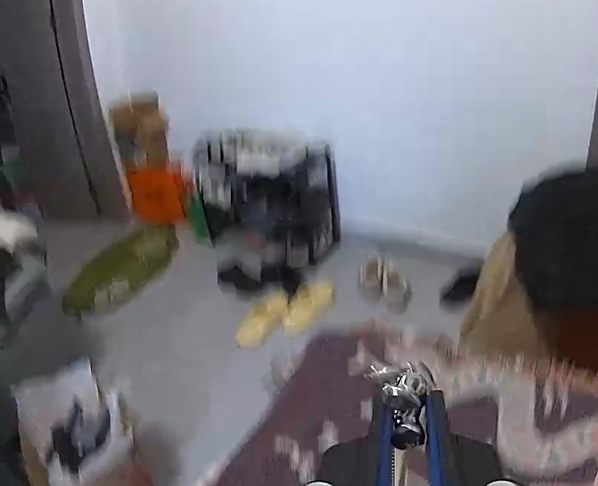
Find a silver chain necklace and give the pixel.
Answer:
[402, 390]

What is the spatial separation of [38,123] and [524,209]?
9.829 ft

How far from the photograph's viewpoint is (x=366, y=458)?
0.281 feet

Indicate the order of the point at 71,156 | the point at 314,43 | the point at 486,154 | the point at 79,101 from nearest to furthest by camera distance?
the point at 486,154, the point at 314,43, the point at 79,101, the point at 71,156

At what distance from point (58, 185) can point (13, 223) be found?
1.460 metres

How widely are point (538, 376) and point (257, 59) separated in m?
1.802

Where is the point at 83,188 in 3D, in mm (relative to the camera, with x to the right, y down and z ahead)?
(-1422, -371, 2753)

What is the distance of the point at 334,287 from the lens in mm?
1869

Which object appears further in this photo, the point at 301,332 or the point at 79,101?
the point at 79,101

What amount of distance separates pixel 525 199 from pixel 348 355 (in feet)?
1.134

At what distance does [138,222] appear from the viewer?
2711 millimetres

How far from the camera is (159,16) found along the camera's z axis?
6.725 ft

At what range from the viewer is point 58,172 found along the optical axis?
2784 mm

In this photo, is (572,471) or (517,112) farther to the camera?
(517,112)

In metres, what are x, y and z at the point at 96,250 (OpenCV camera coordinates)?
(-1.202, 0.019, 2.514)

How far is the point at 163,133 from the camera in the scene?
2439 mm

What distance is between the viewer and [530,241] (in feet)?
1.848

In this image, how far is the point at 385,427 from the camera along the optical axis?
0.098 m
